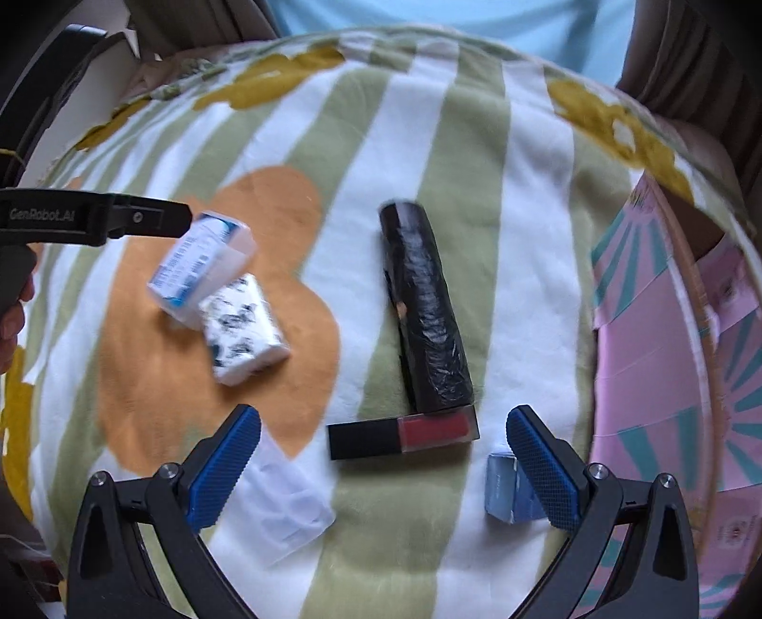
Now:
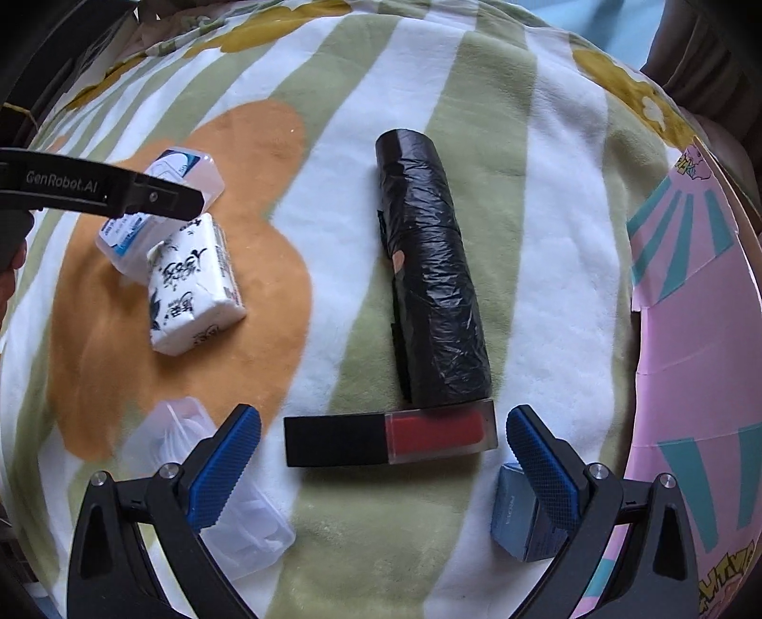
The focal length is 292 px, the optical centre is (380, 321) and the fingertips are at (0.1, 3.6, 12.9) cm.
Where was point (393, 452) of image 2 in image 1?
[404, 445]
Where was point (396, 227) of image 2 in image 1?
[398, 284]
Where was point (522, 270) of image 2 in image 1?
[496, 307]
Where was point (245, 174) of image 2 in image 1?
[273, 236]
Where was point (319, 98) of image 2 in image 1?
[327, 165]
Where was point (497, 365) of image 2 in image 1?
[478, 380]
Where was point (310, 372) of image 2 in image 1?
[341, 393]
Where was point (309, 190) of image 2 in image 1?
[328, 251]
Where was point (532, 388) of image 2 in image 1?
[507, 395]
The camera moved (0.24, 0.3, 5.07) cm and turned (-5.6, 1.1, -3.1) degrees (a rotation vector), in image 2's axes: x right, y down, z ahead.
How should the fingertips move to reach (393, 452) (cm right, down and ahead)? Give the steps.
In image 1: (404, 445)
Lens distortion: too large to triangulate
Estimated depth ≈ 10.2 cm
Right of the camera ≈ 0.5 cm
Down from the camera ≈ 4.9 cm
Offset = (right, down, depth) - fingertips = (0.5, 4.9, 10.2) - (0.1, 3.6, 12.9) = (0.4, 1.3, -2.7) cm
If I closed now, would that point be between the fingertips? maybe
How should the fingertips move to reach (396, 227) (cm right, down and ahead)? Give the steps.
In image 1: (398, 284)
Lens distortion: too large to triangulate
Estimated depth ≈ 13.0 cm
Right of the camera = (x - centre x) · depth / focal length = (396 - 380) · 13.0 / 292 = 0.7 cm
Down from the camera = (y - centre y) · depth / focal length = (227 - 321) · 13.0 / 292 = -4.2 cm
Offset = (right, down, depth) - fingertips = (0.7, -4.2, 13.0) - (0.1, 3.6, 12.9) = (0.6, -7.8, 0.1) cm
If I closed now, would that point be between the fingertips? no
